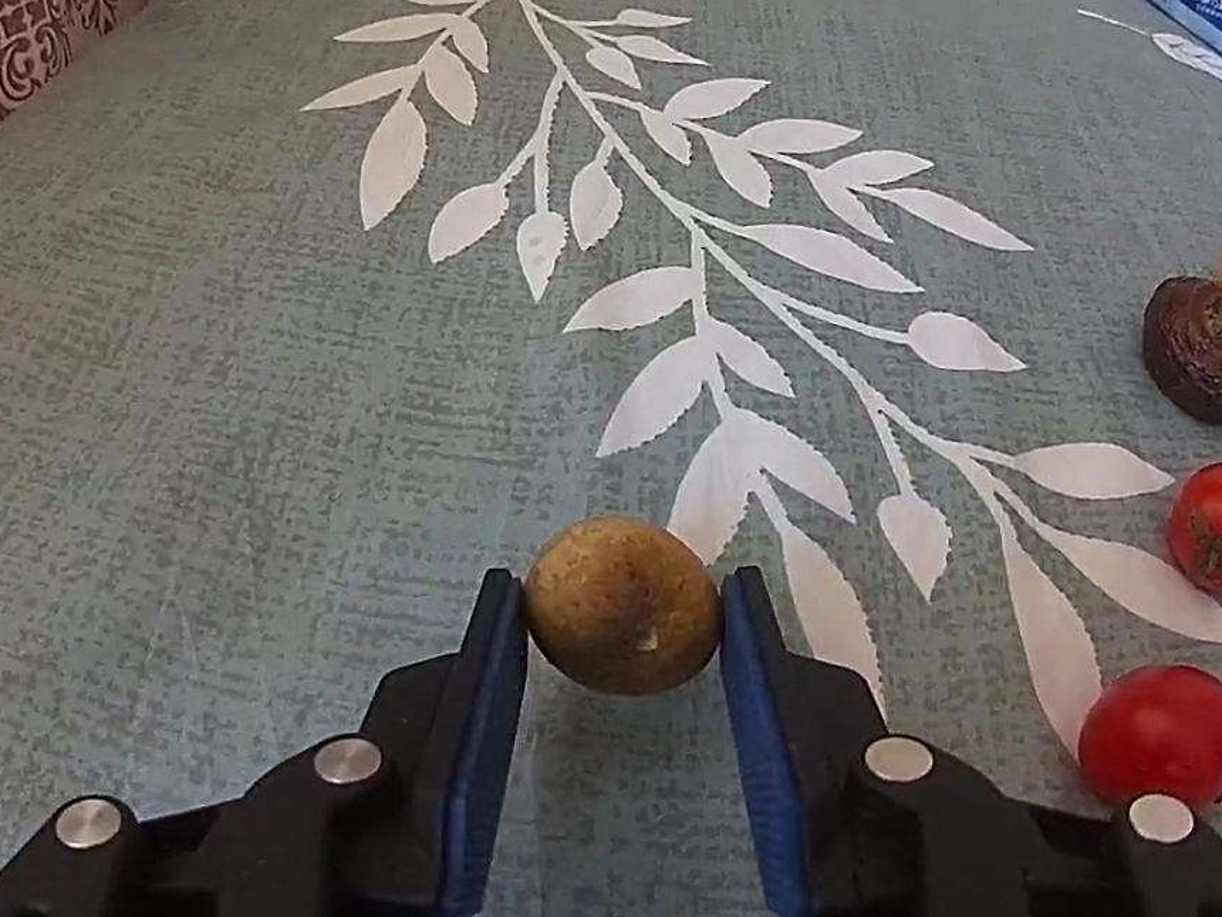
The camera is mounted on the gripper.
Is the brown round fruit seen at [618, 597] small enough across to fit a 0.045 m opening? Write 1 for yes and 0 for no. 1
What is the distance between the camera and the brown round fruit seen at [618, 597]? 4.3 in
